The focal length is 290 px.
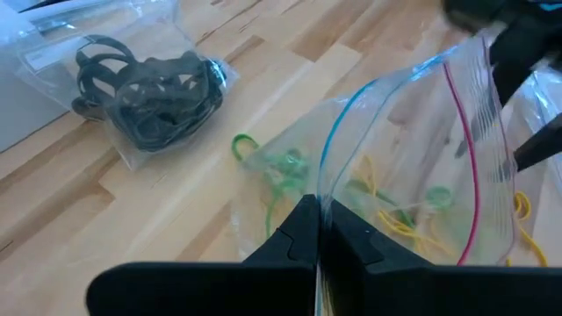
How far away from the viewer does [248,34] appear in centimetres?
35.4

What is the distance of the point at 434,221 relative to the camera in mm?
244

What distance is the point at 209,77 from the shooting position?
248mm

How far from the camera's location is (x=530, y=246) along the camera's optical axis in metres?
0.240

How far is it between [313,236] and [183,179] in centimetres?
19.9

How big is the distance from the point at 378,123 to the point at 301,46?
0.140 m

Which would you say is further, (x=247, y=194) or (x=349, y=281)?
(x=247, y=194)

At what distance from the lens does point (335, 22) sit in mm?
383

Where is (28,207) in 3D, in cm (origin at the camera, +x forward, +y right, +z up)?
(22.3, -20.3, -3.8)

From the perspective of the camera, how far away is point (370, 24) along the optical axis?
386 millimetres

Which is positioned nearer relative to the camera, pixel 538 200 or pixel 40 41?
pixel 40 41

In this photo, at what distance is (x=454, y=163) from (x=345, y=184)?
0.115 metres

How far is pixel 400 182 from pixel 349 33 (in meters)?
0.218

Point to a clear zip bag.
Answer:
(413, 158)

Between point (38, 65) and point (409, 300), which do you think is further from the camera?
point (38, 65)

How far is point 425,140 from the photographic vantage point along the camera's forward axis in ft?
0.945

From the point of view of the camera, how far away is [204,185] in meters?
0.245

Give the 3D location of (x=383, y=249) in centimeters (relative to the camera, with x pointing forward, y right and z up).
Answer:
(6.4, 2.3, -2.0)
